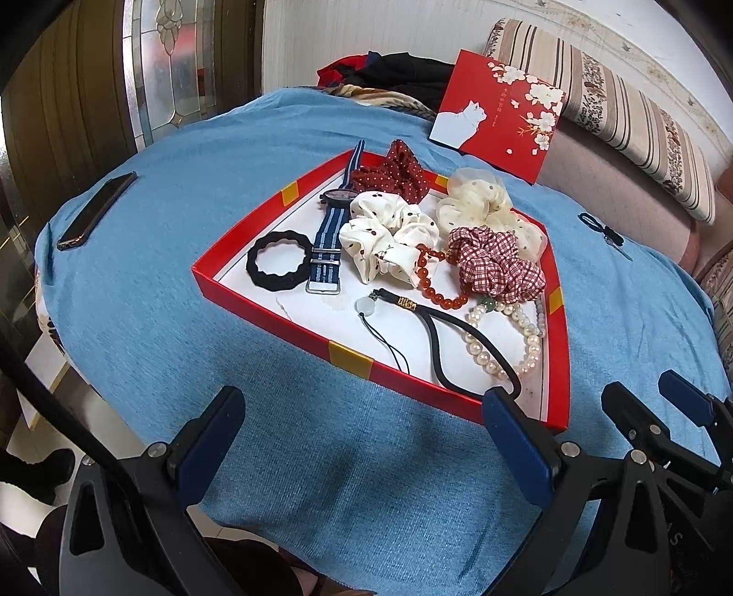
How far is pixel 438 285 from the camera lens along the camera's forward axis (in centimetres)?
21.7

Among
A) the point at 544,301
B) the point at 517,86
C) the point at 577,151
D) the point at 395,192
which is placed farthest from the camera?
the point at 577,151

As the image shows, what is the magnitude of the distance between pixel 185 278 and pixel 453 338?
21.2 centimetres

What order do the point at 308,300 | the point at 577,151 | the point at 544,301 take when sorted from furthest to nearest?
1. the point at 577,151
2. the point at 544,301
3. the point at 308,300

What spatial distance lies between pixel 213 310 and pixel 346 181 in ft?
0.64

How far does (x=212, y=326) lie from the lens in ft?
0.56

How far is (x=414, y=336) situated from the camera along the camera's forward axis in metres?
0.18

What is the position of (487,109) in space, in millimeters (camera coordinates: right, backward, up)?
(241, -415, 386)

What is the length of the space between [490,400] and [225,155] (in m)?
0.45

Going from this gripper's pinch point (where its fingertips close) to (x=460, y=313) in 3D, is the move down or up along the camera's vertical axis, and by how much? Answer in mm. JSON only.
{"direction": "up", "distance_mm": 30}

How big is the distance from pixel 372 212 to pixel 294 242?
0.222ft

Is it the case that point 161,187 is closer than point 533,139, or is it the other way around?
point 161,187

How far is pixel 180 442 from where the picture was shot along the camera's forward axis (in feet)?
0.21

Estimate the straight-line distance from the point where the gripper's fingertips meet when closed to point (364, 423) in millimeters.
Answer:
35

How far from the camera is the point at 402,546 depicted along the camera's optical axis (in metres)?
0.11

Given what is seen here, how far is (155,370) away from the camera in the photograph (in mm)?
147

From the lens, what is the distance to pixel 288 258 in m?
0.21

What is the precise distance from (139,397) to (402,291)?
20.3 cm

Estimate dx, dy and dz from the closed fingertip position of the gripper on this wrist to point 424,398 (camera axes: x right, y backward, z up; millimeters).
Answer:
(34, -22, -17)

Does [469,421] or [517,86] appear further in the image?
[517,86]

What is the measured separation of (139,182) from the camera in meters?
0.29

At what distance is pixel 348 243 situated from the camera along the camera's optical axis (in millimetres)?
191

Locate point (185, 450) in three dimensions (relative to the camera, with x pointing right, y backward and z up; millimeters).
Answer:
(-52, -62, -42)

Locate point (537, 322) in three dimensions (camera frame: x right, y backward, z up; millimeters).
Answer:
(150, -212, -14)

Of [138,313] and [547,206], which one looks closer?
[138,313]

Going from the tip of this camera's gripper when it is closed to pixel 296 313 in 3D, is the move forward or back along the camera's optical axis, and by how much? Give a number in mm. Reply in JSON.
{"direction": "forward", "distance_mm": 55}

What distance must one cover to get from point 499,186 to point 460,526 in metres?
0.32
